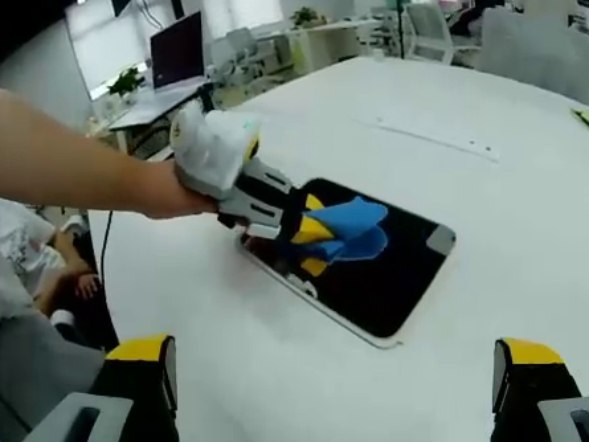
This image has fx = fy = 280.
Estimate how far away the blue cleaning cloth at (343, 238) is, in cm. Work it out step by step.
Physical span ≈ 6.1 cm
Opposite edges: (340, 204), (345, 259)
Span in pixels = √((345 − 340)² + (259 − 204)²) = 55 px
Distance from the camera = focal length × physical span ÷ span in pixels = 280 × 6.1 ÷ 55 = 31.1 cm
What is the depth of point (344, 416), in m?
0.181
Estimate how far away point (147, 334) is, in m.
0.260
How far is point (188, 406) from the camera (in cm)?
19.5
